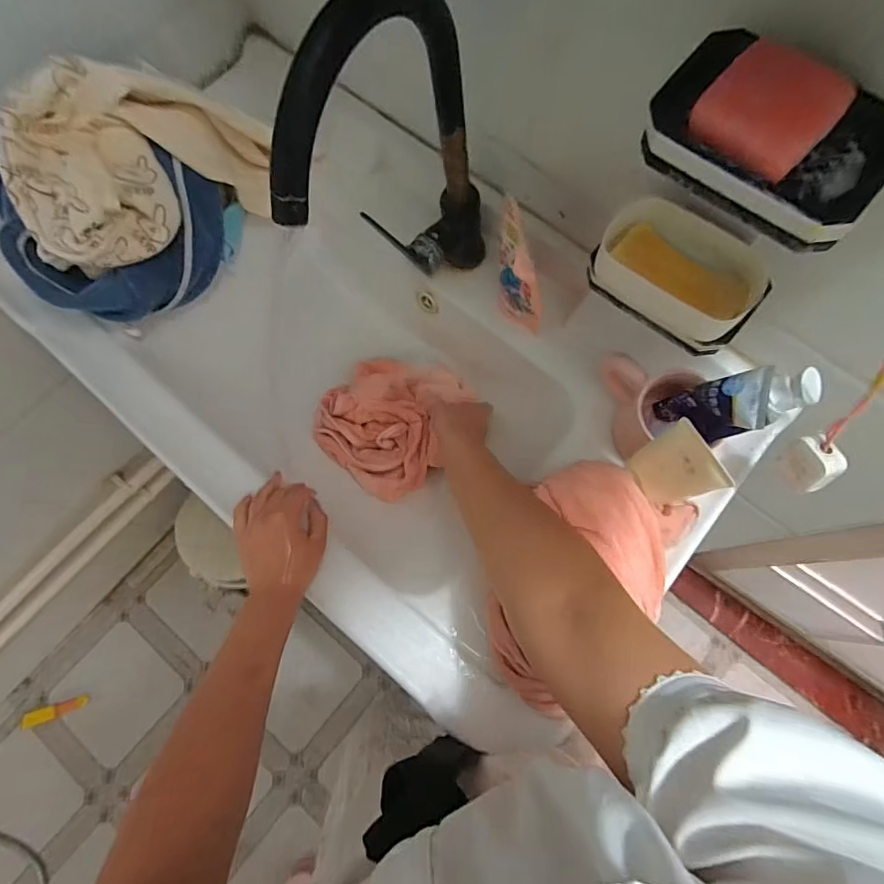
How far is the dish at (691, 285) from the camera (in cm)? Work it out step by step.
Edges: (607, 226), (751, 316)
Actual size ≈ 13.9 cm
Size in the image = sqrt((751 - 607)^2 + (316 - 226)^2) = 170 px
Focal length ≈ 500 px
Depth = focal length * actual size / size in the image = 500 * 13.9 / 170 = 40.9 cm
